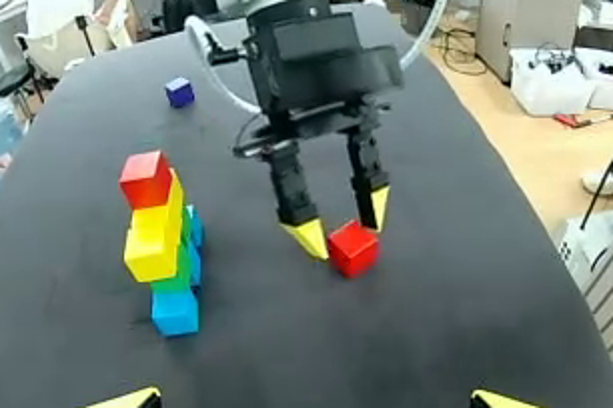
Depth-wise, of the purple cube near (181, 95) and the small red cube near (355, 245), the nearer is the small red cube.
The small red cube near (355, 245) has a width of 4.2 centimeters.
The purple cube near (181, 95) and the small red cube near (355, 245) are 37.5 centimeters apart.
